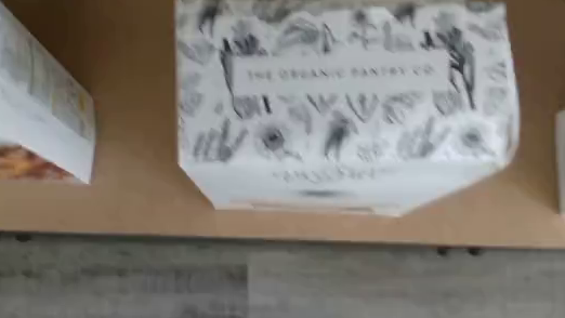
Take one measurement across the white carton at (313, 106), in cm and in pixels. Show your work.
Actual size ≈ 12.2 cm
Opposite edges: (179, 103), (517, 111)
Size in pixels = √((517 − 179)² + (111 − 103)²) = 338 px
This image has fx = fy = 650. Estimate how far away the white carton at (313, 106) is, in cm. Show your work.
Depth = focal length × actual size / size in pixels = 650 × 12.2 / 338 = 23.5 cm
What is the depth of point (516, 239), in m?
0.413
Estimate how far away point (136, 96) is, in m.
0.430
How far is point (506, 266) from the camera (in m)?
0.481
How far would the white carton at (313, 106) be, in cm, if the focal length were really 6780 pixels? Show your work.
Depth = focal length × actual size / size in pixels = 6780 × 12.2 / 338 = 244.7 cm
